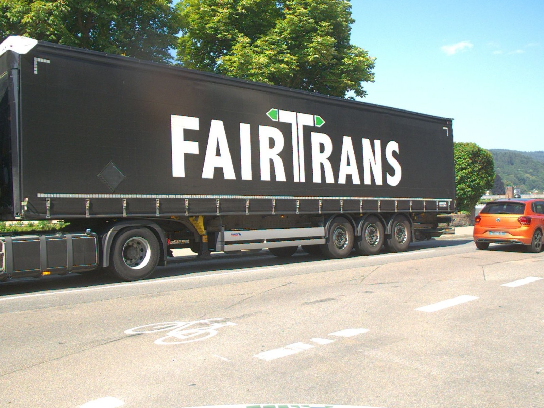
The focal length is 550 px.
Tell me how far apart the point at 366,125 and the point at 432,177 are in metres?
3.50

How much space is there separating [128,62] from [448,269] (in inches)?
297

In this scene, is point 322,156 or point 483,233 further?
point 483,233

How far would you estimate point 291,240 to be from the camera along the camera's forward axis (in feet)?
51.9

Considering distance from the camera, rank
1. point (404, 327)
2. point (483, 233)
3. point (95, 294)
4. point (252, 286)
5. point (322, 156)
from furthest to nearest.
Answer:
point (483, 233), point (322, 156), point (252, 286), point (95, 294), point (404, 327)

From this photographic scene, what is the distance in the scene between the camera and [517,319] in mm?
7046

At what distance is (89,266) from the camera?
966cm

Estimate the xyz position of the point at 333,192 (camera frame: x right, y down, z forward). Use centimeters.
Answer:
(157, -28, 1413)

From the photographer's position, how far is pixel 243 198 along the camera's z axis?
11.9 metres

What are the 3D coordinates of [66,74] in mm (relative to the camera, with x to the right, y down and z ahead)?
(-3539, -2117, 9355)

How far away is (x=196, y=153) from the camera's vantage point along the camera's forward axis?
1126 centimetres

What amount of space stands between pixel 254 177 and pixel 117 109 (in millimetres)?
3502

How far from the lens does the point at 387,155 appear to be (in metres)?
15.6

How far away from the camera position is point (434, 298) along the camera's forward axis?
333 inches

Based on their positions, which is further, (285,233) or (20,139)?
(285,233)

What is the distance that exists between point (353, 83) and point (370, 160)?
510 inches

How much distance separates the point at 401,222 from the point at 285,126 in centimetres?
508

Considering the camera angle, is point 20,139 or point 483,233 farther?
point 483,233

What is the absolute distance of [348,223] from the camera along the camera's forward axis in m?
14.5

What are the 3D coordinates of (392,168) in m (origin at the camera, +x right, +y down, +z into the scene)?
(3.42, -0.95, 15.66)

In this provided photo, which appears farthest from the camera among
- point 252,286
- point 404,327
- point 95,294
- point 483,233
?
point 483,233

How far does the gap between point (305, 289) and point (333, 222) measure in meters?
4.88

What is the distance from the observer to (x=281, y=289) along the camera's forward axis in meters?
9.23
